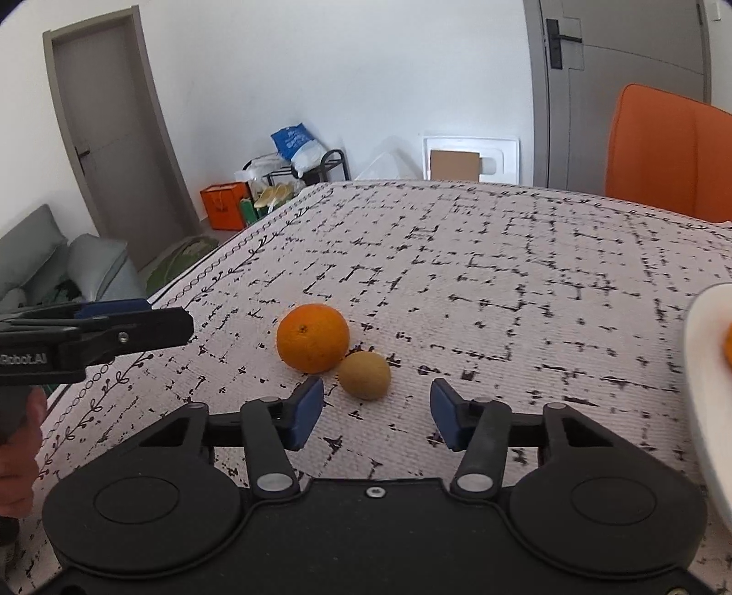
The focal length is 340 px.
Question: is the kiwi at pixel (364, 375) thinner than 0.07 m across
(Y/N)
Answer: Y

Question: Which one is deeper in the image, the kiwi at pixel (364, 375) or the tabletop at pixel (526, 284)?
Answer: the tabletop

